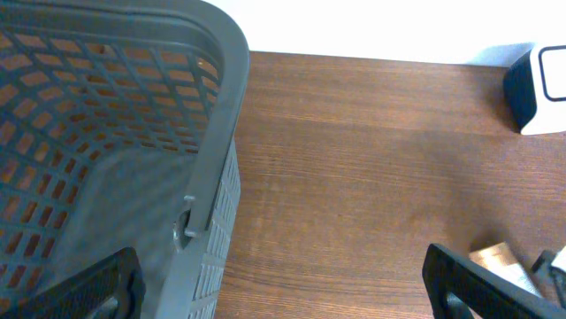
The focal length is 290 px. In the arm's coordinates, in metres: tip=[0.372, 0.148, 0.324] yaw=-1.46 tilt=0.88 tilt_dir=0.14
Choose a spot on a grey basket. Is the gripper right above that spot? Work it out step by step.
Grey basket: at (125, 71)
Where the gripper would land: (292, 283)
Gap right in the image ≈ -0.177 m
Gap up in the image ≈ 0.204 m
Image right, in the arm's axes = (cos(yaw), sin(yaw)) = (cos(-1.46), sin(-1.46)) = (0.111, -0.994)
Image up, in the arm's axes = (-sin(yaw), cos(yaw)) = (0.994, 0.111)
Move = gap right × image right + gap up × image up = -0.177 × (0.111, -0.994) + 0.204 × (0.994, 0.111) = (0.183, 0.199) m
New position = tip + move = (0.372, 0.148) + (0.183, 0.199) = (0.555, 0.347) m
Distance to move = √(0.183² + 0.199²) = 0.270 m
Lined up (within 0.02 m)? 0.270 ≥ 0.02, so no
